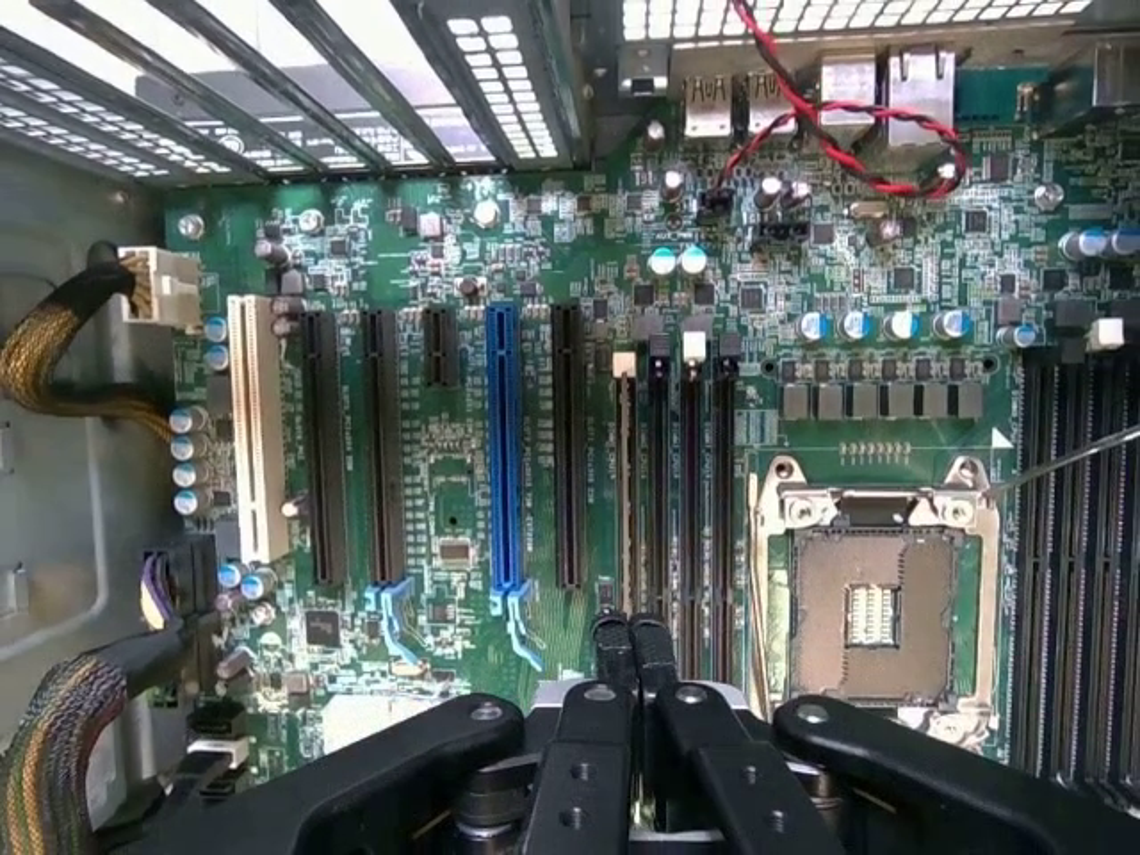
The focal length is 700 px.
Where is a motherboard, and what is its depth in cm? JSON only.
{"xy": [492, 410], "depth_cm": 22.1}
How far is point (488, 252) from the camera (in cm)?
22.4
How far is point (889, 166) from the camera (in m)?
0.204
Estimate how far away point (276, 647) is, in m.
0.243
